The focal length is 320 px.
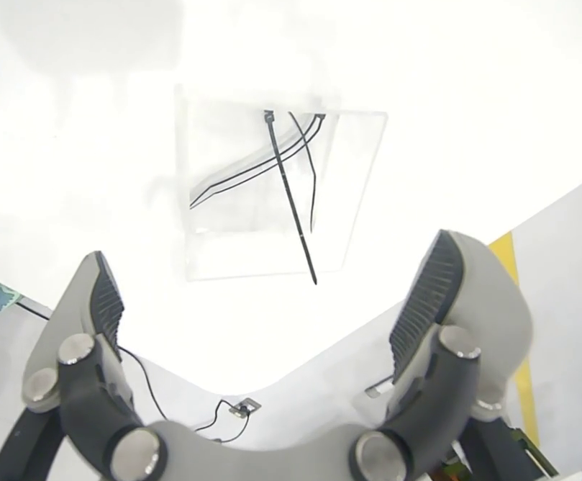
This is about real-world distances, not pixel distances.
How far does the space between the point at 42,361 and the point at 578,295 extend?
2.351m

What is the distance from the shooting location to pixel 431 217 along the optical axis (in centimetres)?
25.9

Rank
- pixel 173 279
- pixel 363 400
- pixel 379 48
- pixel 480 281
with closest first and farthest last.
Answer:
1. pixel 480 281
2. pixel 379 48
3. pixel 173 279
4. pixel 363 400

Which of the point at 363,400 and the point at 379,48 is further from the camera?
the point at 363,400

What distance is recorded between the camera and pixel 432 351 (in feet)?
0.255

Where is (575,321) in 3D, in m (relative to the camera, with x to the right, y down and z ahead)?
(1.581, 0.449, 1.992)

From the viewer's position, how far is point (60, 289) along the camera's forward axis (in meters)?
0.192

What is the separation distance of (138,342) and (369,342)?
147.4 cm

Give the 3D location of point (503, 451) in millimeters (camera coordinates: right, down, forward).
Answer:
(45, 45, 76)

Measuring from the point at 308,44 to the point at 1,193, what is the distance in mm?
177

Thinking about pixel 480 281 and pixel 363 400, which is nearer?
pixel 480 281

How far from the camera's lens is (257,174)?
191 millimetres

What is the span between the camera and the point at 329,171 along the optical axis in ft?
0.680

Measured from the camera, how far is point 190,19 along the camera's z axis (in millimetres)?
139

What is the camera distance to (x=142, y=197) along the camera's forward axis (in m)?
0.177

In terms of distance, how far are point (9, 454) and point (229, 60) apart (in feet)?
0.543

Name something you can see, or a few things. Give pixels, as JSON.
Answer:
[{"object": "clear shallow tray", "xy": [355, 192]}]

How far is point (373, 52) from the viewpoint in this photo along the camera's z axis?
6.88 inches
